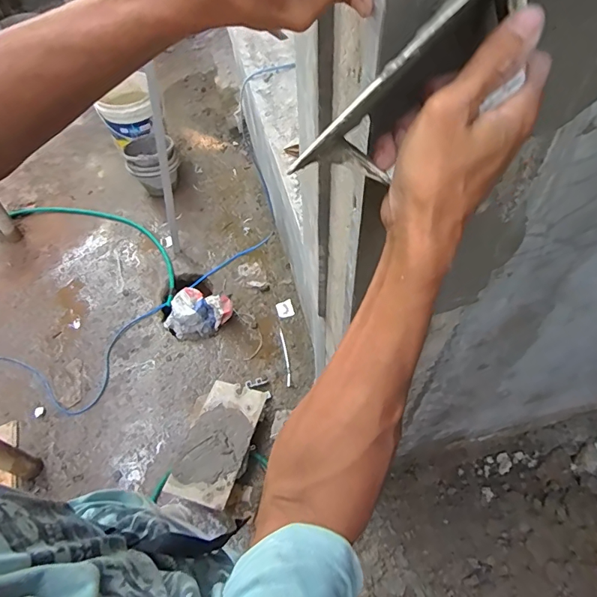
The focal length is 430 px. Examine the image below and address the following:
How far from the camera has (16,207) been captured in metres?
2.253

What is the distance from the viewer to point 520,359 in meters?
0.824

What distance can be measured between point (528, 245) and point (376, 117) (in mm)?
294

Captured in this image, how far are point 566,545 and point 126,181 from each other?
2.390m

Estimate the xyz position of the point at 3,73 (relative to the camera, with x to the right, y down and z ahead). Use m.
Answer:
(-0.185, -0.141, 0.271)

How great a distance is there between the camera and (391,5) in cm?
26.7

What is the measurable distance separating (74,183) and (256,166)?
0.975 metres

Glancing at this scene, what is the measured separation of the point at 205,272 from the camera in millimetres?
1956

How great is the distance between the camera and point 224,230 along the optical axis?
210.9cm

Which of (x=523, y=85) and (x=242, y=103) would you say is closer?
(x=523, y=85)

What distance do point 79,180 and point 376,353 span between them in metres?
2.475

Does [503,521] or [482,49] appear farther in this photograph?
[503,521]

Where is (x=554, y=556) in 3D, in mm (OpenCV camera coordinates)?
(714, 720, 1204)

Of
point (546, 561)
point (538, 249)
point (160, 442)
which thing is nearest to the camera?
point (538, 249)

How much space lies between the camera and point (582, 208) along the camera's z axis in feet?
1.565

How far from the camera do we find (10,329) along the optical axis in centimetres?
179.5

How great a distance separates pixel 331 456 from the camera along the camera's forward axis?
299 millimetres

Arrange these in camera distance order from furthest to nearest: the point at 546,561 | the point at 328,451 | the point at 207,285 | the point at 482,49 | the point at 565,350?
the point at 207,285 > the point at 546,561 > the point at 565,350 > the point at 328,451 > the point at 482,49

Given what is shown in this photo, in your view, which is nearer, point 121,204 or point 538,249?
point 538,249

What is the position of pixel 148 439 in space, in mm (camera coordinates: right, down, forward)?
(-517, 486, 1492)

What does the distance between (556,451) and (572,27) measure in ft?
4.458

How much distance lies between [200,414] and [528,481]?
105.1cm

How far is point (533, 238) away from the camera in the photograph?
19.93 inches
